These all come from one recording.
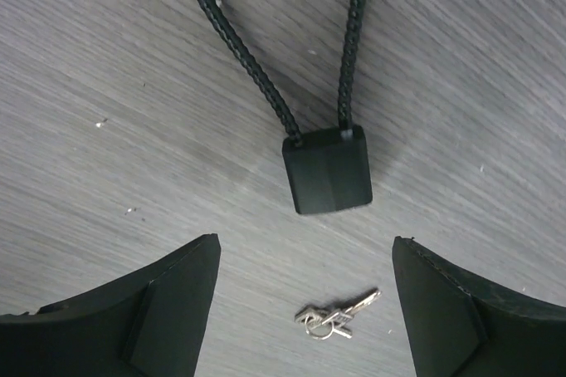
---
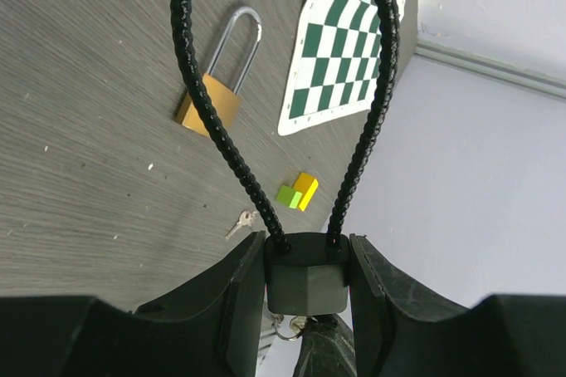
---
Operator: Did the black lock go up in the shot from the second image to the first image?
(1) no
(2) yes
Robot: 2
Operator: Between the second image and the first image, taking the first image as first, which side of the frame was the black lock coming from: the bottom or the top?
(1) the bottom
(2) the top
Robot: 2
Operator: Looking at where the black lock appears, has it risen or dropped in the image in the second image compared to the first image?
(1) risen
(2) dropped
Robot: 2
